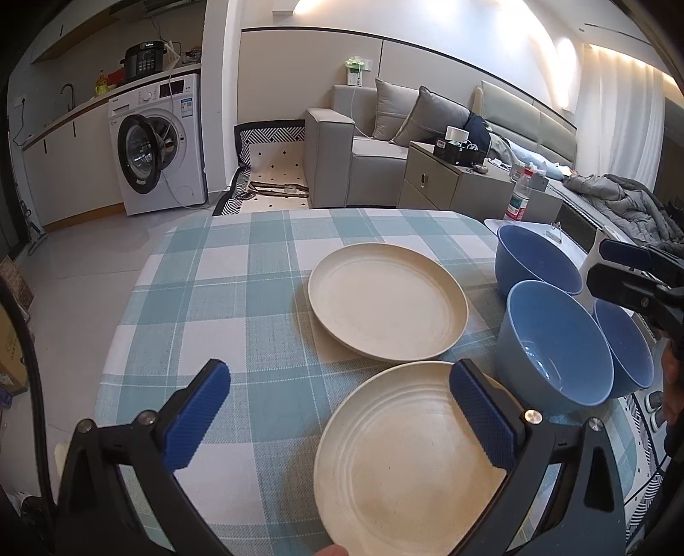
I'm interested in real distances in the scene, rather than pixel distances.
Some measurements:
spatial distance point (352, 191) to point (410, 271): 44.1 inches
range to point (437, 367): 8.7 inches
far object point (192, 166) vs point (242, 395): Point (192, 166)
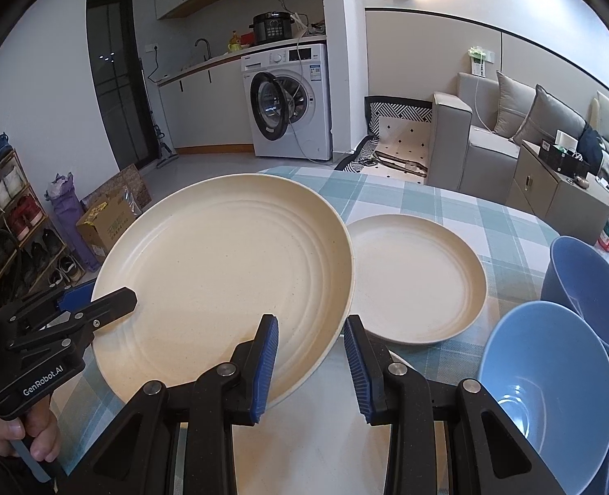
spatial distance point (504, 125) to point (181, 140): 111.0 inches
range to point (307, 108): 56.7 inches
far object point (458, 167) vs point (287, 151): Point (287, 151)
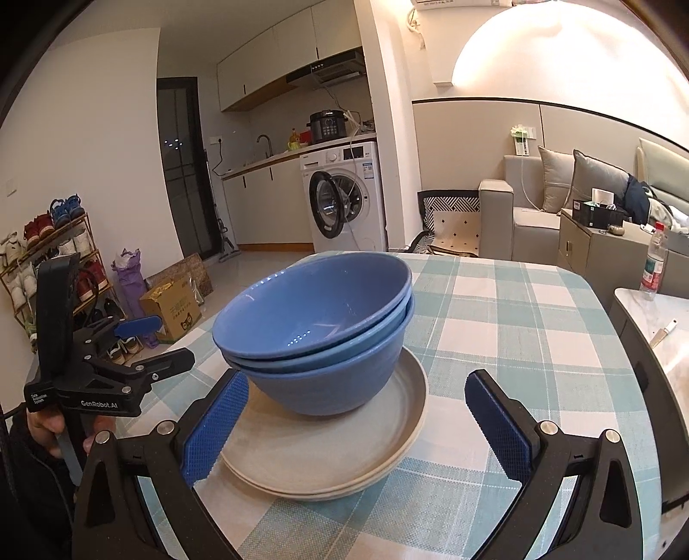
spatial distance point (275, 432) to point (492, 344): 10.5 inches
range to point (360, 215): 69.8 inches
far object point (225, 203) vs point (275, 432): Point (225, 203)
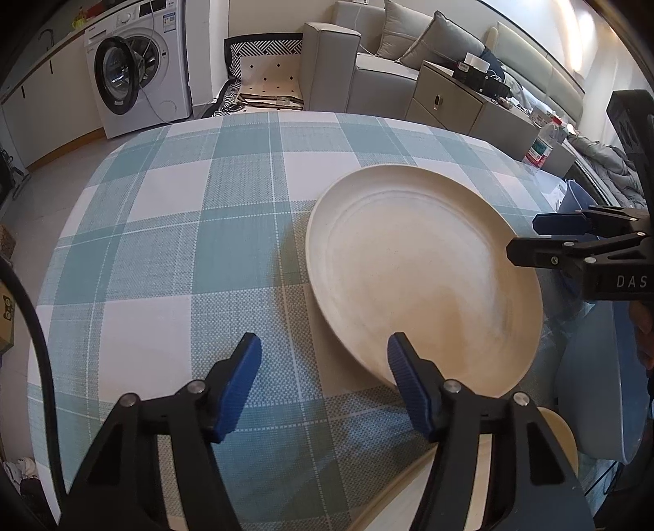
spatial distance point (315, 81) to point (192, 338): 46.5 inches
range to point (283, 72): 53.8 inches
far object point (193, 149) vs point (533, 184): Point (533, 184)
